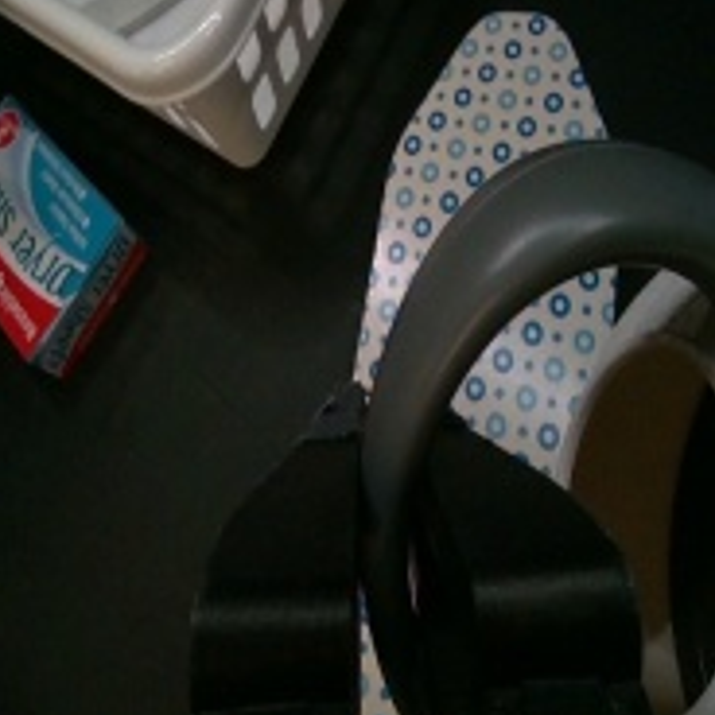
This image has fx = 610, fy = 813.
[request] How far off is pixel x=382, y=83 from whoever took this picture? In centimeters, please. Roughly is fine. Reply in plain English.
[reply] The depth of pixel x=382, y=83 is 38 cm.
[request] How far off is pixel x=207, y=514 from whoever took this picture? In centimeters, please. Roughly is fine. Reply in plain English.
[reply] The depth of pixel x=207, y=514 is 33 cm.
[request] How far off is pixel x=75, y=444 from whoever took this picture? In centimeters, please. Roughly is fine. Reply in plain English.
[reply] The depth of pixel x=75, y=444 is 36 cm.
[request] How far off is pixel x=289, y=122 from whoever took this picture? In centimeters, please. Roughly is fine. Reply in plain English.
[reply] The depth of pixel x=289, y=122 is 39 cm.
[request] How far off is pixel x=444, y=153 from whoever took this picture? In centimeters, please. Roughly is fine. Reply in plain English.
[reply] The depth of pixel x=444, y=153 is 32 cm.
